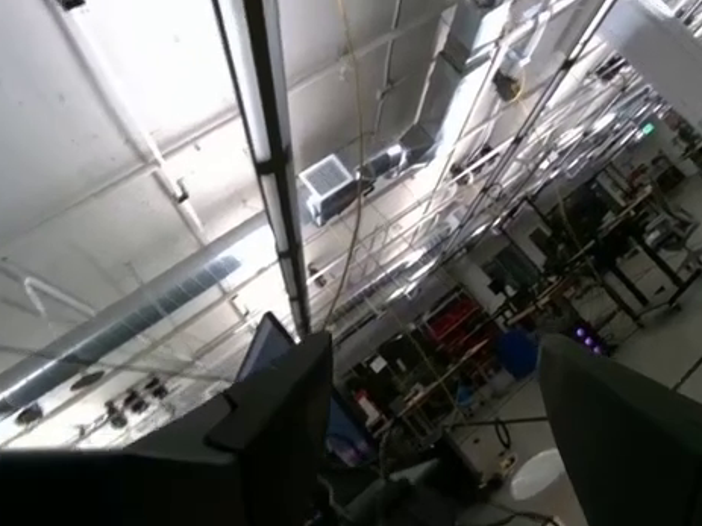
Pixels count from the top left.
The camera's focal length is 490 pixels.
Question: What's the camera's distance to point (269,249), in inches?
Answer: 152.7

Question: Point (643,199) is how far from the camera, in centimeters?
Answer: 509.4

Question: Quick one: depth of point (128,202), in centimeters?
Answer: 321.3

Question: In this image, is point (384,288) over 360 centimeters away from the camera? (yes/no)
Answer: yes

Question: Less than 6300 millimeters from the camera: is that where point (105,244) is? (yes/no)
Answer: yes

